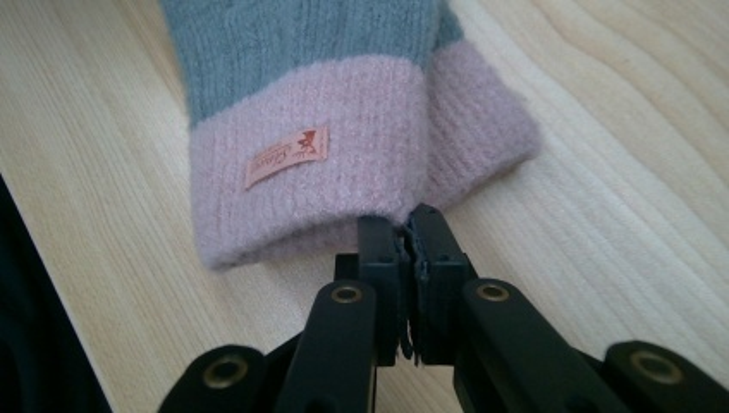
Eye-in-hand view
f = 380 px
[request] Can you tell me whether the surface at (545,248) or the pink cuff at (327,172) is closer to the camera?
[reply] the pink cuff at (327,172)
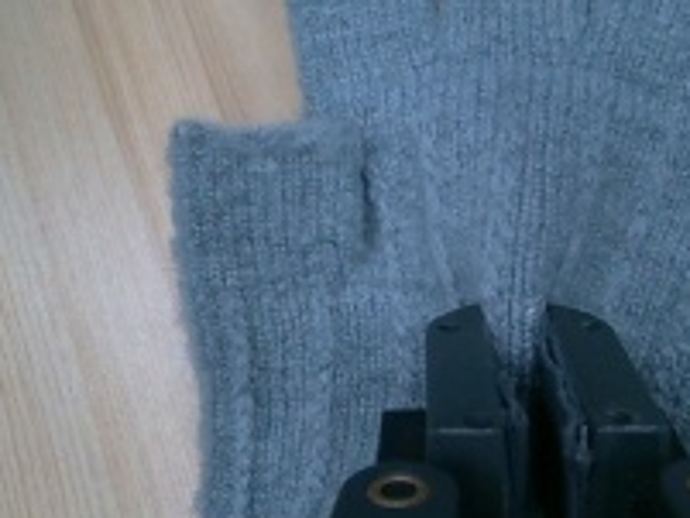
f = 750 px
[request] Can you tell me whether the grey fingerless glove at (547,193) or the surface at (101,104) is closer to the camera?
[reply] the grey fingerless glove at (547,193)
